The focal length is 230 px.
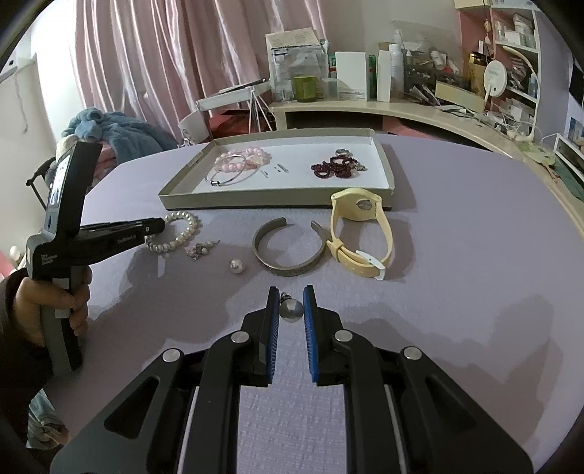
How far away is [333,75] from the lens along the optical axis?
2.086 feet

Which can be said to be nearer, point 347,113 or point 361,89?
point 361,89

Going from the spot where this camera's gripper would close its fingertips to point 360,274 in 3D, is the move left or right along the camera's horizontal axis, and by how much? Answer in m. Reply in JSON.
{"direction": "right", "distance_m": 0.054}

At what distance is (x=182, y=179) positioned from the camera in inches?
12.47

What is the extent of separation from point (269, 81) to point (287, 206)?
2.111 ft

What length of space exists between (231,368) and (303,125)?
0.787 m

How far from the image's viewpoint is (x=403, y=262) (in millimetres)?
177

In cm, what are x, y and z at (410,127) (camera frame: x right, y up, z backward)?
(37.8, 35.0, -58.3)

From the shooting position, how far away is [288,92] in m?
0.665

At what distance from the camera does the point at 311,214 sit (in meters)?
0.234

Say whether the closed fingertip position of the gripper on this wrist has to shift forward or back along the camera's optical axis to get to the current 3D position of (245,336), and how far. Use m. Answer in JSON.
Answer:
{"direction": "back", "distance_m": 0.051}

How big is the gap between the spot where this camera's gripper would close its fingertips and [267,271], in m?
0.066

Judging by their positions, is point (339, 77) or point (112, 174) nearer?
point (112, 174)

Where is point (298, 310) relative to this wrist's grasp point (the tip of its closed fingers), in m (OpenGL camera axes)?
(0.002, -0.003, 0.012)

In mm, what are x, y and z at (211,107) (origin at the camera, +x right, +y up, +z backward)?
(-272, 440, -641)

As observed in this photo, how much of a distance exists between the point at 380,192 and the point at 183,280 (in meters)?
0.210

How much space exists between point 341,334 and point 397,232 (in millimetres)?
154

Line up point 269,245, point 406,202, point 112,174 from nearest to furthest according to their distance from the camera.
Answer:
point 269,245, point 406,202, point 112,174

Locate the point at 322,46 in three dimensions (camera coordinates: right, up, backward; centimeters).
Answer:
(11.7, 72.3, -62.2)

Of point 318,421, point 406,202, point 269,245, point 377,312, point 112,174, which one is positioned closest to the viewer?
point 318,421

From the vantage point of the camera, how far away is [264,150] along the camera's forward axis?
37.3cm

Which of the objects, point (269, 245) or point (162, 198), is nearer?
point (269, 245)

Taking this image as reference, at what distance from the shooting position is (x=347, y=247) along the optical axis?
19.8 cm

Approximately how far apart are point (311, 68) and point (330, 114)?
18.8 centimetres

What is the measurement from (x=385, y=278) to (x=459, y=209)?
146 mm

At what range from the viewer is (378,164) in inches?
11.35

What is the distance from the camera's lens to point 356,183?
26.5 cm
